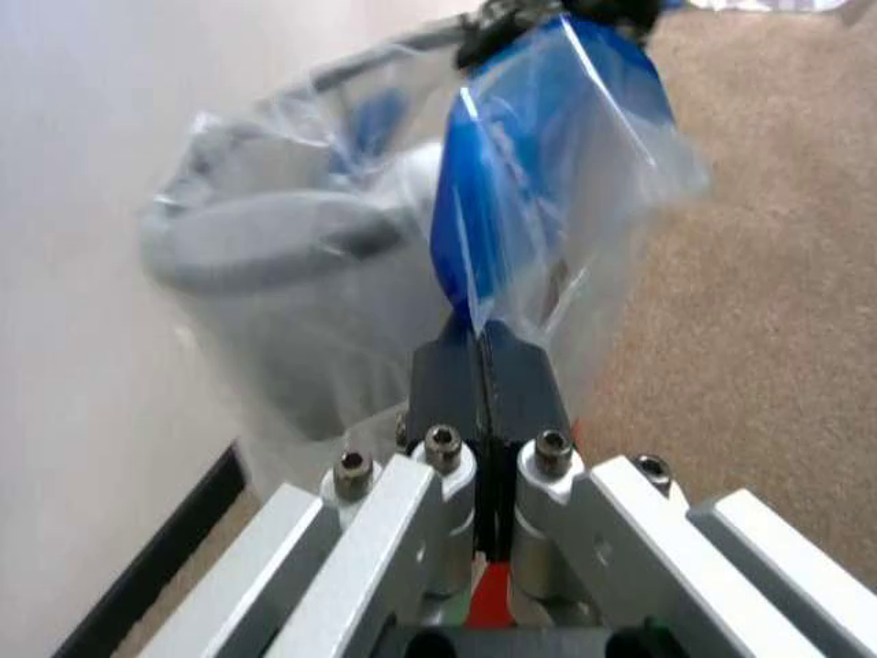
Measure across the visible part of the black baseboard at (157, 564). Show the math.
Physical size ≈ 4.2 cm
Opposite edges: (142, 551), (171, 576)
Size in pixels = √((171 - 142)² + (576 - 551)²) = 38 px
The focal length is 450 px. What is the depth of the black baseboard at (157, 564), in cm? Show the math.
Depth = focal length × physical size / size in pixels = 450 × 4.2 / 38 = 49.7 cm
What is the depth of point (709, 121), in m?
0.707
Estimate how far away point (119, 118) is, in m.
0.396
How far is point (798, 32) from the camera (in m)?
0.757
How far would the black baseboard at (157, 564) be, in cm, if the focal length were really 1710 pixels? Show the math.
Depth = focal length × physical size / size in pixels = 1710 × 4.2 / 38 = 189.0 cm
